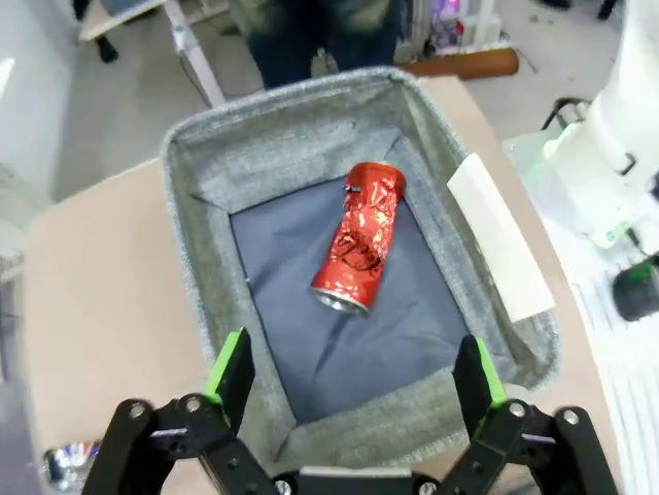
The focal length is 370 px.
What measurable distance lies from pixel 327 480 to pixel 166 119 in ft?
6.016

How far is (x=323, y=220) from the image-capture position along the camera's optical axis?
1.149 feet

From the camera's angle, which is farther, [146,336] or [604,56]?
[604,56]

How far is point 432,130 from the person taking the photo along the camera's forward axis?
297 millimetres

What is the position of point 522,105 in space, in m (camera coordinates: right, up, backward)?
(0.840, 0.641, -1.390)

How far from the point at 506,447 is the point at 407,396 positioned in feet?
0.708

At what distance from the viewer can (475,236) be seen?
285 millimetres

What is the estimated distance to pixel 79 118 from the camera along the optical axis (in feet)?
5.608

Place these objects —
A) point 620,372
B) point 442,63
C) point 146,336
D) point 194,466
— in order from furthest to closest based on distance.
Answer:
1. point 442,63
2. point 620,372
3. point 146,336
4. point 194,466

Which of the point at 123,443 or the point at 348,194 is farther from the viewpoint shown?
the point at 348,194

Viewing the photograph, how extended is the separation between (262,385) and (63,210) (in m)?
0.355

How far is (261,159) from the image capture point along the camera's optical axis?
0.336 metres

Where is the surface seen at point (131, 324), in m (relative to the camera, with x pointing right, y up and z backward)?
(-0.202, -0.072, -0.339)

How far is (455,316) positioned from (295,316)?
14.0 cm

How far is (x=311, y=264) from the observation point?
0.336 m

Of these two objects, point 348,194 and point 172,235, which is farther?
point 172,235

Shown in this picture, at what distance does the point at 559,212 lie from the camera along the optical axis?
1.474 ft

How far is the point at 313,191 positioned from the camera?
14.22 inches

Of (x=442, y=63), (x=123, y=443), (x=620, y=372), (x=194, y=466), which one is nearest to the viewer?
(x=123, y=443)

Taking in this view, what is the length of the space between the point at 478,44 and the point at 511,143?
1.313m

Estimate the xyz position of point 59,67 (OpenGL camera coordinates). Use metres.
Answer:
(-1.721, 1.179, -1.714)

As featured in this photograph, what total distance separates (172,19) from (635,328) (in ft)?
4.823

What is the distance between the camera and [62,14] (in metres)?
1.730
